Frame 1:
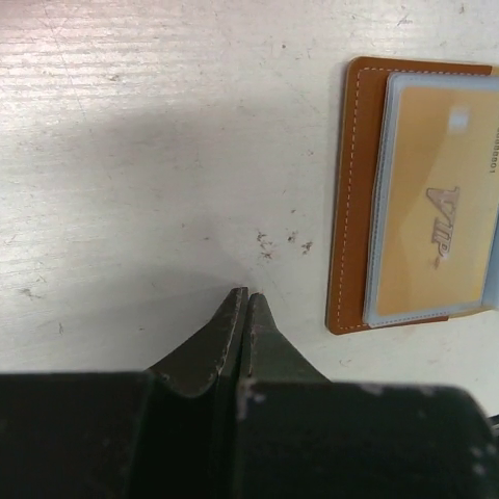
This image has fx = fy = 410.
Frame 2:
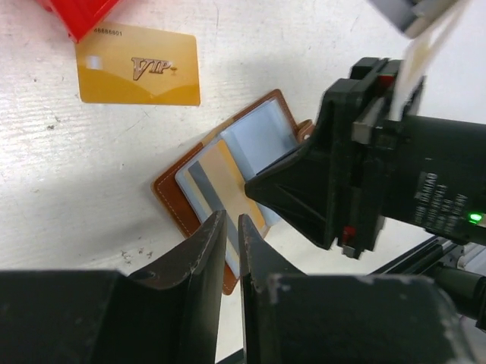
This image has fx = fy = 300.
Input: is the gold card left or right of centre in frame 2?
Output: left
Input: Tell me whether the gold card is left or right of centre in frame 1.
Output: right
